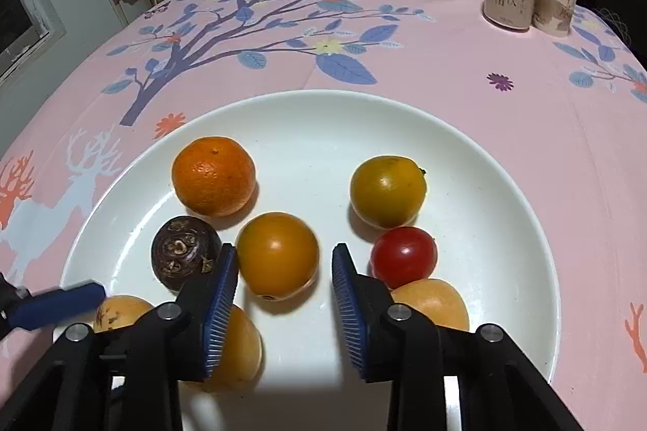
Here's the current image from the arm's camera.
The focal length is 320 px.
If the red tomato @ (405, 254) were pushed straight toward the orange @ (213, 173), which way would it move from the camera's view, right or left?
left

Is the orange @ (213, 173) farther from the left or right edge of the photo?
right

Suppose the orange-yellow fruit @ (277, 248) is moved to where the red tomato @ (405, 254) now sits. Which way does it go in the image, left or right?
right

